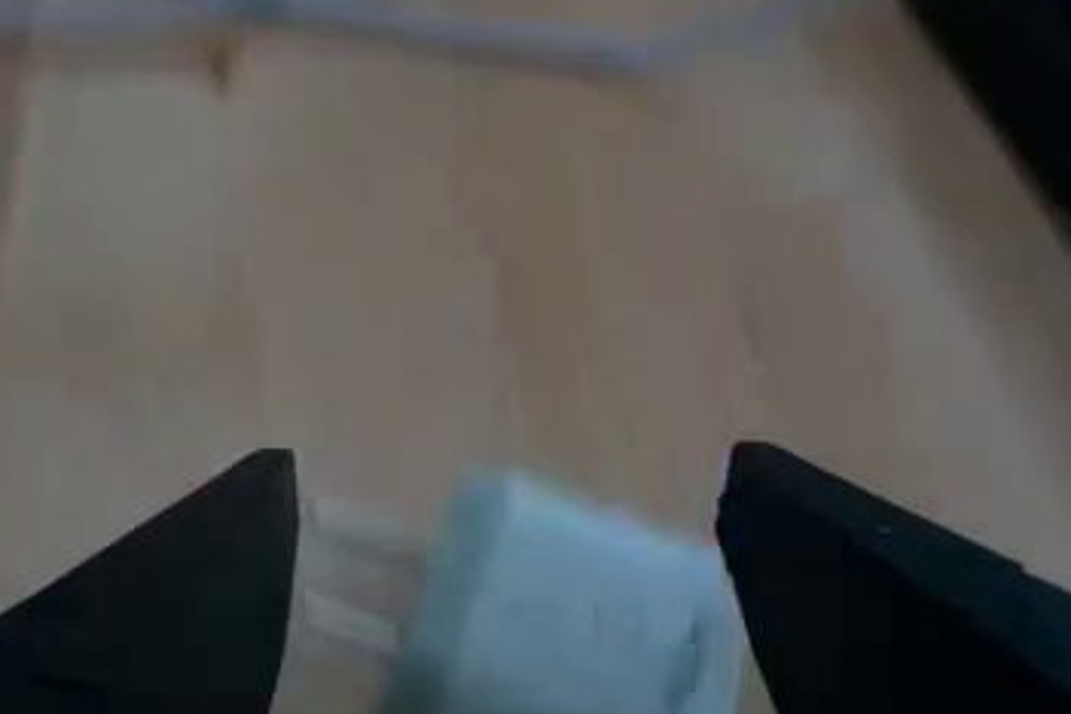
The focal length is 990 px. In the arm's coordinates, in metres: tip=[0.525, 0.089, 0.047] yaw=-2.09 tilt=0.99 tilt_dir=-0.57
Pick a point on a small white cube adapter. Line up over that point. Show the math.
Small white cube adapter: pixel (562, 636)
Spot straight below the gripper: (476, 579)
Error right in the picture: about 0.010 m
Error up in the picture: about -0.008 m
Picture right, in the arm's axes = (cos(yaw), sin(yaw)) = (cos(-2.09), sin(-2.09)) = (-0.496, -0.868)
Picture up, in the arm's axes = (-sin(yaw), cos(yaw)) = (0.868, -0.496)
Move = error right * picture right + error up * picture up = 0.010 * (-0.496, -0.868) + (-0.008) * (0.868, -0.496) = (-0.012, -0.005) m
New position = tip + move = (0.525, 0.089) + (-0.012, -0.005) = (0.513, 0.084) m
Length of the move = sqrt((-0.012)^2 + (-0.005)^2) = 0.013 m
Already lined up (within 0.02 m)? 0.013 < 0.02, so yes
